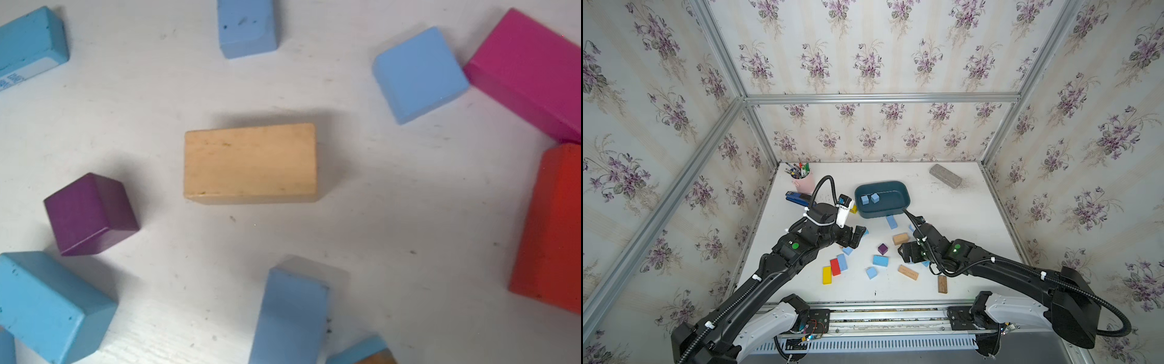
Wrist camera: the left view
How far is the oblong blue block @ (284,347) from the spot at pixel (356,167)? Reply in plain English.
Answer:
The distance of the oblong blue block @ (284,347) from the spot at pixel (356,167) is about 0.086 m.
Work out how far the oblong blue block @ (284,347) is from the camera's viewpoint. Reply in plain English.
Answer:
Relative to the camera, the oblong blue block @ (284,347) sits at a depth of 0.156 m.
What's the 3D distance the spot at pixel (220,271) to the spot at pixel (262,246)? Reply in plain English.
Answer:
The real-world distance between the spot at pixel (220,271) and the spot at pixel (262,246) is approximately 0.025 m.
Tell me the distance from the viewpoint to the spot at pixel (393,293). Reply in plain English.
Answer:
Along the camera's viewing axis, the spot at pixel (393,293) is 0.171 m out.
What distance separates the spot at pixel (220,271) from the camera? Reply in plain English.
Answer:
Relative to the camera, the spot at pixel (220,271) sits at a depth of 0.177 m.
From the camera, how far is the spot at pixel (437,219)? Reply in plain English.
Answer:
In camera coordinates, the spot at pixel (437,219) has a depth of 0.175 m.
How far does the camera sit from the spot at pixel (356,167)? Reply in plain English.
Answer:
The distance between the lens and the spot at pixel (356,167) is 0.181 m.
